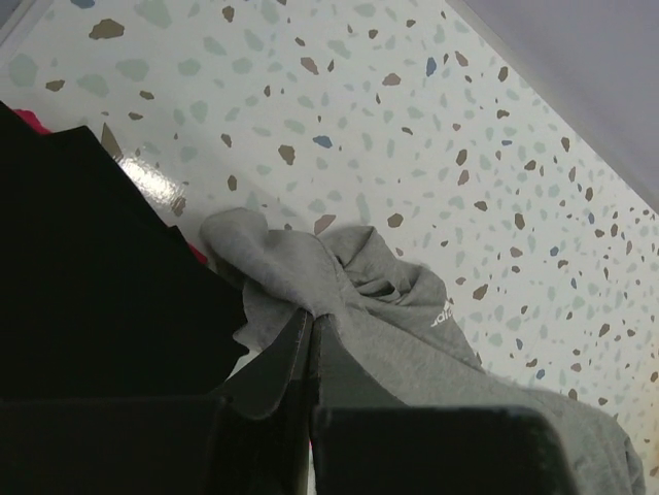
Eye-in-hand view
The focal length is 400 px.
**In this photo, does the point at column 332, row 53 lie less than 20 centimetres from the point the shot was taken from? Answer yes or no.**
No.

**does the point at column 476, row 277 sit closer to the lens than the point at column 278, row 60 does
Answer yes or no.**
No.

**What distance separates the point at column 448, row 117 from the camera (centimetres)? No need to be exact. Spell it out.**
Forty-four centimetres.

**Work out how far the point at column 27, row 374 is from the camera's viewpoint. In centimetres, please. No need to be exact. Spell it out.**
Twenty-four centimetres.

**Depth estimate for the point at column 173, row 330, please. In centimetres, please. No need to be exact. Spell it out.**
Twenty-seven centimetres.

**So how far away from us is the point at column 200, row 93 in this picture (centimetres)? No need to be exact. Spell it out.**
Thirty-four centimetres.

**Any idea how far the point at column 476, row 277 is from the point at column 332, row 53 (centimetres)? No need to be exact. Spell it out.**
Twenty-nine centimetres.

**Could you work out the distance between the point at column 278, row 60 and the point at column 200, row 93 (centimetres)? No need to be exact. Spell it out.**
Eight centimetres.

